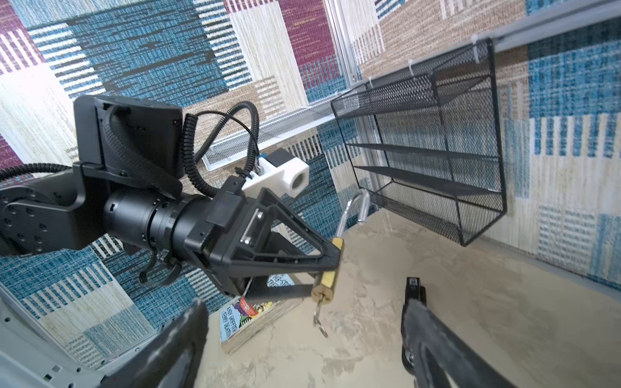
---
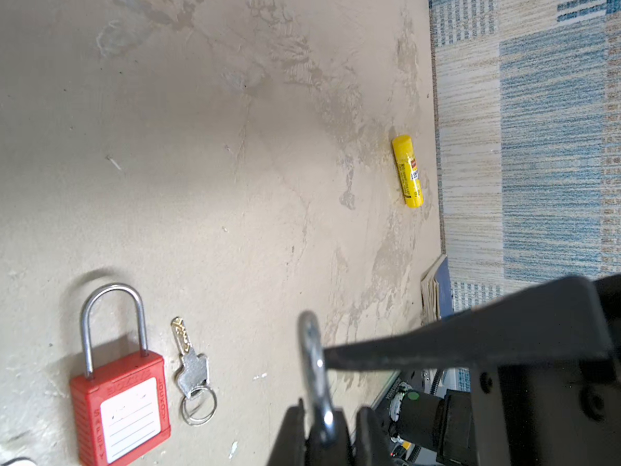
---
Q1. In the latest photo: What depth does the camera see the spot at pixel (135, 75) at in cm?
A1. ~20.3 cm

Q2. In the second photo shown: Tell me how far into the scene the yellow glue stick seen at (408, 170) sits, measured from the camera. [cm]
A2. ~47.1 cm

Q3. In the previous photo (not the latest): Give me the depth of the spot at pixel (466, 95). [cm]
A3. ~43.3 cm

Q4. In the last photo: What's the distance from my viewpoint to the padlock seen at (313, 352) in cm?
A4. ~8.6 cm

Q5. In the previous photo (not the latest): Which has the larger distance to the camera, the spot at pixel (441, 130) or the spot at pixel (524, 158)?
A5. The spot at pixel (441, 130)

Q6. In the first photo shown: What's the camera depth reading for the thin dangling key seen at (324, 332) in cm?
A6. ~41.3 cm

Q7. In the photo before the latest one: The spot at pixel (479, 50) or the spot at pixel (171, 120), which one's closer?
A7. The spot at pixel (171, 120)

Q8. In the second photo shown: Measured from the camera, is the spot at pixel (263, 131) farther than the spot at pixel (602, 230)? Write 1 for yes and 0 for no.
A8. 0

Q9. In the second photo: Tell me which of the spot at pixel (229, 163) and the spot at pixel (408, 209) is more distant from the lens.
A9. The spot at pixel (408, 209)

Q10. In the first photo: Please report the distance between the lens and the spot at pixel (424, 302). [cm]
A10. ~41.2 cm

